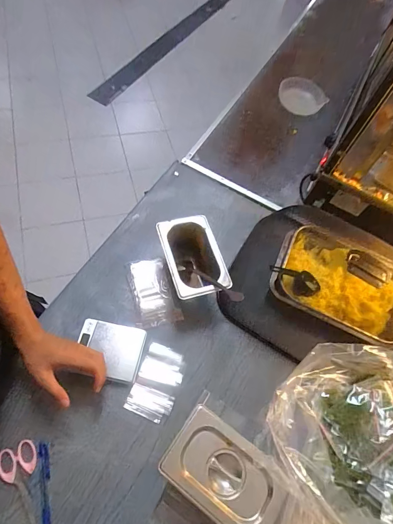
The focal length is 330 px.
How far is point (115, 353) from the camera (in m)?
0.637
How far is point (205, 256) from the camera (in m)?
0.653
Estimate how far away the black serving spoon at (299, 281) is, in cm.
71.8
